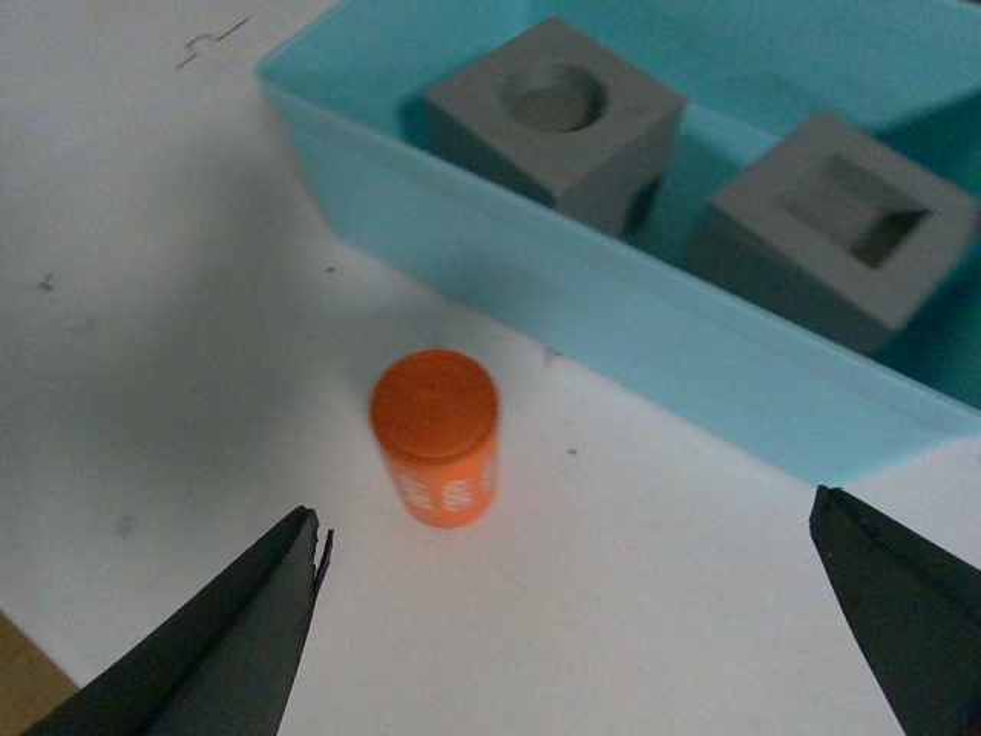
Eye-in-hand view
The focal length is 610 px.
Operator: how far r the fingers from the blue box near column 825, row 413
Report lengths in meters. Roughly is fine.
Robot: 0.17 meters
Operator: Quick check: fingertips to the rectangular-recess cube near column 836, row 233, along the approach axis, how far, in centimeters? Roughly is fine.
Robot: 18 centimeters
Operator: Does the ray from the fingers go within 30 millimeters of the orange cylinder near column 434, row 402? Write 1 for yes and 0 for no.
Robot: 0
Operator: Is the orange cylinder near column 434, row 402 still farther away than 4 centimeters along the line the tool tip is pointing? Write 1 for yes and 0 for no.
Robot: 1
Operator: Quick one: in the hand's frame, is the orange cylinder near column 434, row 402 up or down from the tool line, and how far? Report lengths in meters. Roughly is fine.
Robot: 0.04 meters down
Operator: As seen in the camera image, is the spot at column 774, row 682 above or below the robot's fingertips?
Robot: below
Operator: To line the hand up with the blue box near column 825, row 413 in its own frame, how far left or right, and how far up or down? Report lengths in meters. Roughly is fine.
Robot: 0.12 meters right; 0.06 meters down
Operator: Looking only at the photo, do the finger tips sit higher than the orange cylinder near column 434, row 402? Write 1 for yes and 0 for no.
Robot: 0
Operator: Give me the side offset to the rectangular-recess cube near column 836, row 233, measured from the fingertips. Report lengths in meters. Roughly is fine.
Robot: 0.14 meters right
